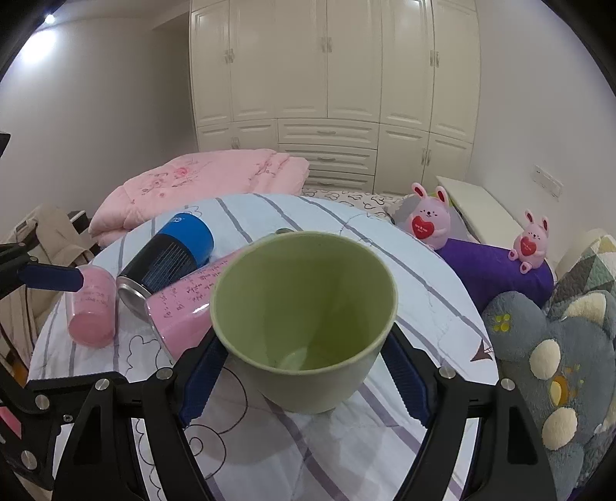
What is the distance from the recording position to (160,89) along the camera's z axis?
1.979 metres

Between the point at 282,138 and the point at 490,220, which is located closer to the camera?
the point at 490,220

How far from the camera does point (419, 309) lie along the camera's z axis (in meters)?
0.203

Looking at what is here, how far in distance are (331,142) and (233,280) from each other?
182.6cm

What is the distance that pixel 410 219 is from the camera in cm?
50.8

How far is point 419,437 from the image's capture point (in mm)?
114

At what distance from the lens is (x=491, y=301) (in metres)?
0.478

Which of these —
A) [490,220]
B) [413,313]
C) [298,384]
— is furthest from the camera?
[490,220]

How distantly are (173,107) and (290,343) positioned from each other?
3560mm

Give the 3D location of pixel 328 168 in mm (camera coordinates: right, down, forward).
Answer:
(205, -766, 1789)

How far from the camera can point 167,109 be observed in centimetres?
225.7

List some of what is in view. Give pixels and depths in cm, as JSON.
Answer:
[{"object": "light green cup", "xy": [304, 320], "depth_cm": 14.8}, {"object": "round cloth-covered table", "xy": [424, 308], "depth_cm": 20.3}]

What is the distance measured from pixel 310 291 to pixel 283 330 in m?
0.033

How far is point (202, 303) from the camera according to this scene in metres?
0.142

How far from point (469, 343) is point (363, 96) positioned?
70.08 inches

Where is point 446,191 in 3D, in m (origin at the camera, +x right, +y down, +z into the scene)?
(0.818, -0.416, 1.131)

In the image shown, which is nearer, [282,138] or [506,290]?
[506,290]

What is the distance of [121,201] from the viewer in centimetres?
78.8
